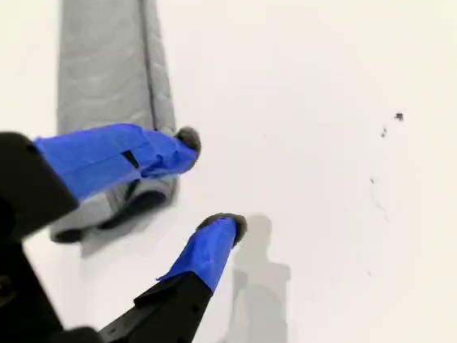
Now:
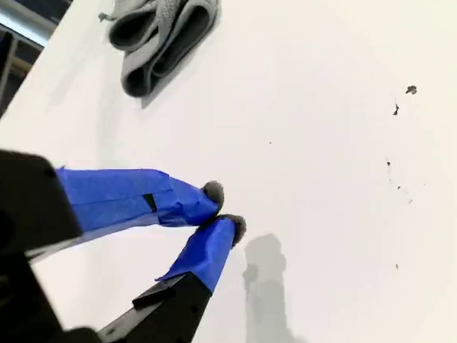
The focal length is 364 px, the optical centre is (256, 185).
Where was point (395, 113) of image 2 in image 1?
[382, 135]
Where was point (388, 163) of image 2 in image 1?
[372, 181]
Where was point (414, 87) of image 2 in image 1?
[401, 114]
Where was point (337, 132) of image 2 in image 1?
[328, 142]
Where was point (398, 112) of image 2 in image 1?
[385, 134]
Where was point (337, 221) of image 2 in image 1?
[322, 225]
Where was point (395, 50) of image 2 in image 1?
[389, 75]
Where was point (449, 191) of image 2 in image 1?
[420, 215]
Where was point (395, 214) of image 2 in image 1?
[373, 227]
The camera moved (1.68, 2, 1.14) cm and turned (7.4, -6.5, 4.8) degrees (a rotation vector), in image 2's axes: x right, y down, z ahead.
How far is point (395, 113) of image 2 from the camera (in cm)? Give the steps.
In image 1: (382, 135)
Lens distortion: small
Without the rotation = (382, 135) rotated by (-7.4, 6.5, -4.8) degrees = (426, 169)
Disparity in y = 169 − 113 = 56 px
Pixels from centre = 169 − 185 = -16 px
Depth = (focal length × move down − pixels from centre × move ahead) ÷ disparity = (364 × 2 − (-16) × 1.14) ÷ 56 = (728 − (-18.24)) ÷ 56 = 746.24 ÷ 56 = 13.3 cm
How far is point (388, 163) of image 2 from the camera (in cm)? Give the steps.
In image 1: (372, 181)
Lens distortion: small
Without the rotation = (372, 181) rotated by (-7.4, 6.5, -4.8) degrees = (421, 217)
Disparity in y = 217 − 163 = 54 px
Pixels from centre = 217 − 185 = 32 px
Depth = (focal length × move down − pixels from centre × move ahead) ÷ disparity = (364 × 2 − 32 × 1.14) ÷ 54 = (728 − 36.48) ÷ 54 = 691.52 ÷ 54 = 12.8 cm
